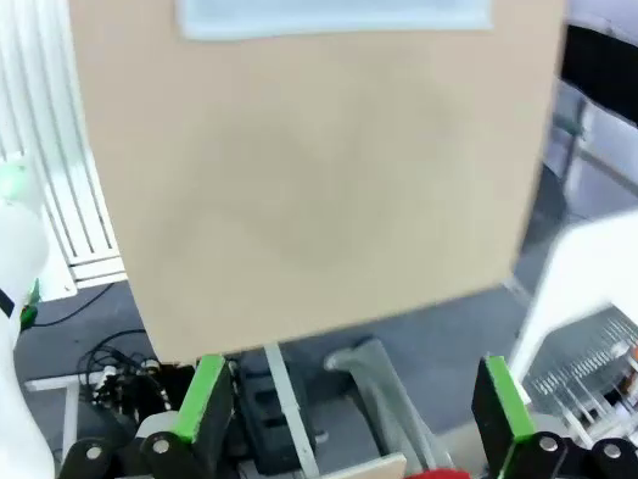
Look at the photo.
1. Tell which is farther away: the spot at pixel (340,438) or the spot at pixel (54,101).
The spot at pixel (340,438)
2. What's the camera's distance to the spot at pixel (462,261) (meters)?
0.67 m
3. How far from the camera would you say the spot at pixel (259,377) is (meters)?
1.98 m
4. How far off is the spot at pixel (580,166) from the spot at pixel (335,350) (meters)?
1.55 m
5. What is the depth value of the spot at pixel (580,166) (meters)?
1.95 m
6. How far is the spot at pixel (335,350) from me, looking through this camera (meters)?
2.09 m
